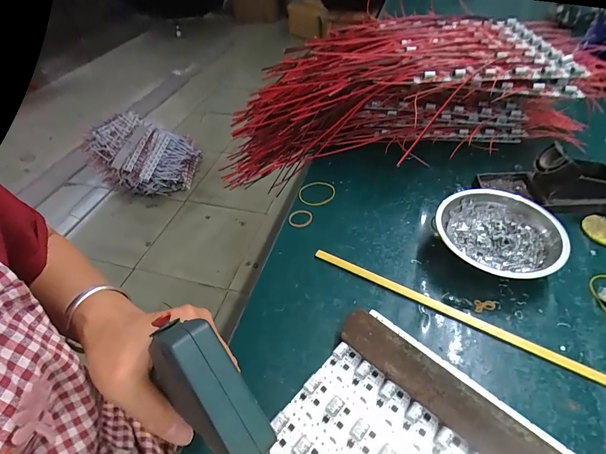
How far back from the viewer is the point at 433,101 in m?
0.499

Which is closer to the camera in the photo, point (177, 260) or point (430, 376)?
point (430, 376)

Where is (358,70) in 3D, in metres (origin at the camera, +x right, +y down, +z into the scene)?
(0.078, -0.219, 0.478)

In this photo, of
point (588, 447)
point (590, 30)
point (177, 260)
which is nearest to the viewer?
point (588, 447)

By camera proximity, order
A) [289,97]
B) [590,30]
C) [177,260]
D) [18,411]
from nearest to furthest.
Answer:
1. [18,411]
2. [289,97]
3. [590,30]
4. [177,260]

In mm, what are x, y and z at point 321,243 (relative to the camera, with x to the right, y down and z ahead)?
(23, 20, 411)

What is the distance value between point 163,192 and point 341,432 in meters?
1.599

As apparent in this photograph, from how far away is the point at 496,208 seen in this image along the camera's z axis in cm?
41.3

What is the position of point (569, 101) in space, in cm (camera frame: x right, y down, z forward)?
(42.5, -20.0, 54.3)

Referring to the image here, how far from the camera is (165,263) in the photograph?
1.464m

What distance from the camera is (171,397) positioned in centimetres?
21.4

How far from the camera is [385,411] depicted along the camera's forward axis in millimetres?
283

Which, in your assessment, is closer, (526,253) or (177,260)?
(526,253)

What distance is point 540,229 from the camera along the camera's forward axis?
38.3 cm

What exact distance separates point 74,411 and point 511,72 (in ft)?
1.849

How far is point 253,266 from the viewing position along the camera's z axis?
4.344ft

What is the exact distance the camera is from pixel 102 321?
27.0 cm

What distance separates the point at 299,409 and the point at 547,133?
21.43 inches

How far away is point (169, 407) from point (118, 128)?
1.776 m

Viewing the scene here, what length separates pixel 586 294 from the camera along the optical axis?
352 mm

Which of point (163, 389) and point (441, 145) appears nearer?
point (163, 389)

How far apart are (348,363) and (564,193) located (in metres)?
0.338

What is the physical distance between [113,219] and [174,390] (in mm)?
1592
